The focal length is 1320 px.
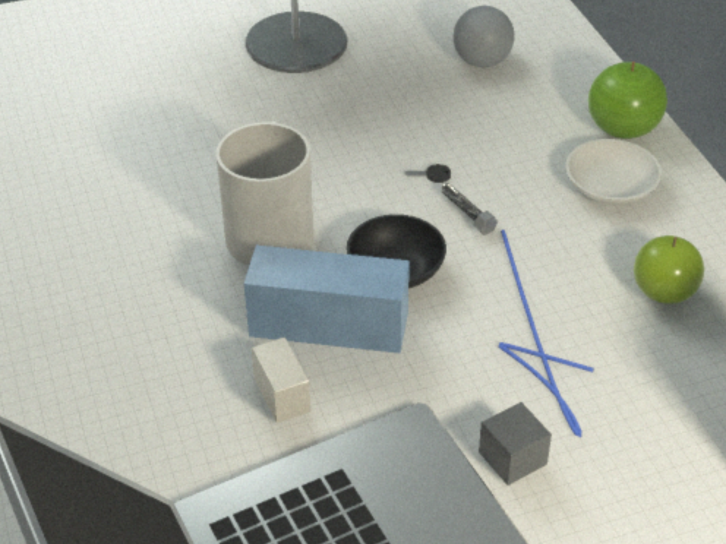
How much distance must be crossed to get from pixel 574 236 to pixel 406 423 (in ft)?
0.934

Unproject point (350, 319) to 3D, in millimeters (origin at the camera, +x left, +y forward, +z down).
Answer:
(10, 1105, 40)

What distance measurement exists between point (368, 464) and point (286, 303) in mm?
161

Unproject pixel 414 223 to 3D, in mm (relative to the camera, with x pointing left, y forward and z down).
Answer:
(-48, 1207, -45)

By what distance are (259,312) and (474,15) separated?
0.454 m

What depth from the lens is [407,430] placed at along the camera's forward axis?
104.8 cm

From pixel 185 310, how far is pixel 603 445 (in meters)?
0.380

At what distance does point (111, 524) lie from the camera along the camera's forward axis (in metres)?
0.878

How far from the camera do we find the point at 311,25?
1470 mm

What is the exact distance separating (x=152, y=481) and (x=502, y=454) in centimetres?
27.2

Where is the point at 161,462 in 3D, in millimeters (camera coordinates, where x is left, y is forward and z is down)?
(158, 1043, 150)

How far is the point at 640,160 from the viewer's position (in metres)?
1.289

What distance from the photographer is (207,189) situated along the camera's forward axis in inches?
50.44

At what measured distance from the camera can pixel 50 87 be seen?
1403 millimetres

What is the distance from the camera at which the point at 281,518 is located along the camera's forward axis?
988 millimetres

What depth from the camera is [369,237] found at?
1.207 meters

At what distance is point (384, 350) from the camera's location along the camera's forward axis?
1.125 meters
